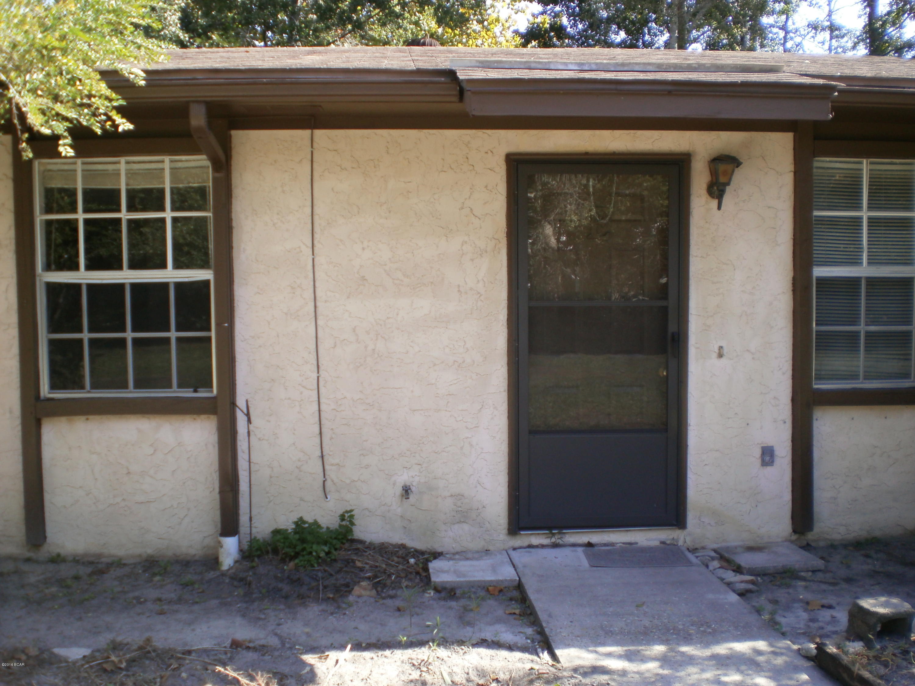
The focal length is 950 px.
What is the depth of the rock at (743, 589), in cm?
467.6
